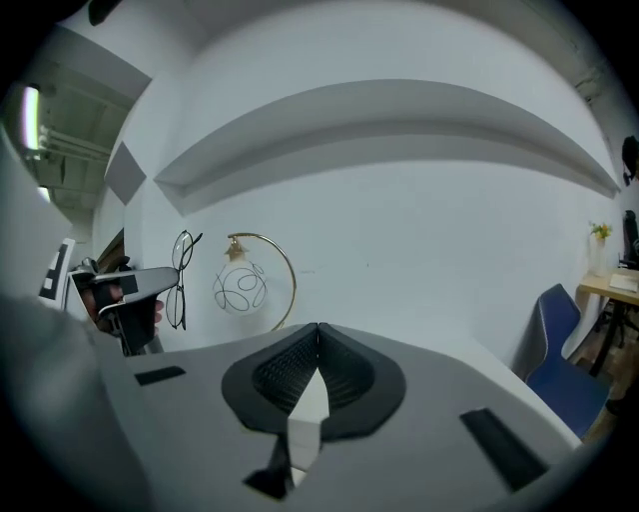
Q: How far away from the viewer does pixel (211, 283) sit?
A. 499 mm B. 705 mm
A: A
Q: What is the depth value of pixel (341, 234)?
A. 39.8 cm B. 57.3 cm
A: A
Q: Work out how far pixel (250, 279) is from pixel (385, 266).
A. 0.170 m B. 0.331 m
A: B
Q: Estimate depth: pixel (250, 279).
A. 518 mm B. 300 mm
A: B
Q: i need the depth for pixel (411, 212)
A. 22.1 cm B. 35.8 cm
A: B
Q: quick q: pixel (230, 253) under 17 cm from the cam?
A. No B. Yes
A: A
